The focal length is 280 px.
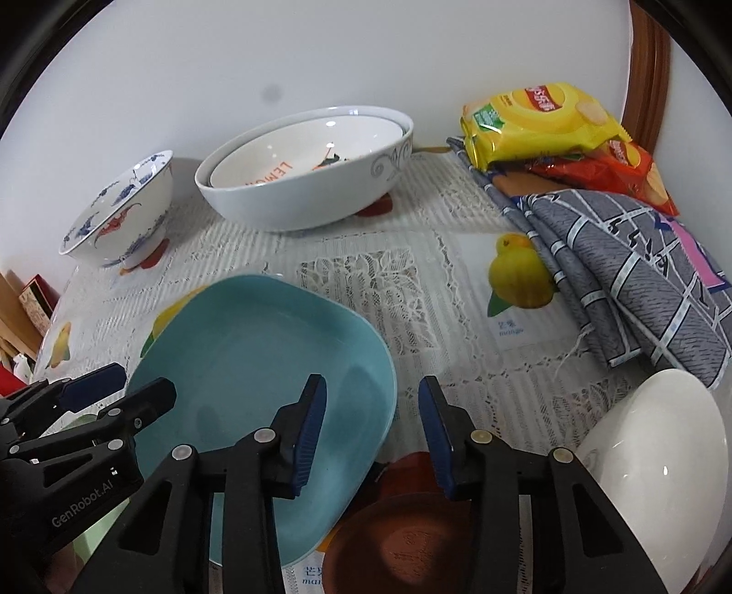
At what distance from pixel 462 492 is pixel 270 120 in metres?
0.374

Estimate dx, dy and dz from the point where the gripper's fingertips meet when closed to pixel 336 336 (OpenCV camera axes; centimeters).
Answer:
(-2.0, -2.3, 1.8)

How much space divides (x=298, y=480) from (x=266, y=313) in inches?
4.40

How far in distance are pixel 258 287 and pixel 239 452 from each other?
10.7 cm

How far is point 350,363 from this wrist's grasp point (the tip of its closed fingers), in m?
0.019

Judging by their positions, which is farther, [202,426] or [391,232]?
[391,232]

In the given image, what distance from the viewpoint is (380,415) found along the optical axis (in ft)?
0.390

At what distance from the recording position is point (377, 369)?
0.128 metres

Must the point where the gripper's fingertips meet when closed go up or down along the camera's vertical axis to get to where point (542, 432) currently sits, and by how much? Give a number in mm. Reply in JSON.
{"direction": "down", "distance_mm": 27}

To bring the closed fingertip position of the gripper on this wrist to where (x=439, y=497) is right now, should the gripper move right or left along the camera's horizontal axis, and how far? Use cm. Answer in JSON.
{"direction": "right", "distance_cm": 2.4}

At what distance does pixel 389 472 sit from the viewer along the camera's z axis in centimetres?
11.6

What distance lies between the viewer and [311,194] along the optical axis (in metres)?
0.163

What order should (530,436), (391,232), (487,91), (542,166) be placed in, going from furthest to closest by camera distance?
1. (487,91)
2. (542,166)
3. (391,232)
4. (530,436)

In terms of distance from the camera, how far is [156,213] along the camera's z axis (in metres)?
0.210

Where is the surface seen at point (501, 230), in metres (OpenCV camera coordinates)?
(0.104, -0.065, 0.204)

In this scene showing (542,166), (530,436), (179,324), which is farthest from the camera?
(542,166)

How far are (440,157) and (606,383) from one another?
0.288 meters

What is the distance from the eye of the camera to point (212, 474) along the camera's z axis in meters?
0.061

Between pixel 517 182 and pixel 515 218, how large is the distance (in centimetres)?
6.4

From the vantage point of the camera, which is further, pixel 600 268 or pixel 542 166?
pixel 542 166

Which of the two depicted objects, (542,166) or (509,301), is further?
(542,166)

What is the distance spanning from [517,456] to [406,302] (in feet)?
0.378

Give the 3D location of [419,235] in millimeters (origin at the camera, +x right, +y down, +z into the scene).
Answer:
(34, -56, 198)

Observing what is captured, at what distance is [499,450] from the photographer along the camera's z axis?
0.068 meters

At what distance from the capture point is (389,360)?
11.9 centimetres

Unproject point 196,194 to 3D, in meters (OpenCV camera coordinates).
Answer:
(-0.238, -0.159, 0.305)

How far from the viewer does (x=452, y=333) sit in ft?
0.512
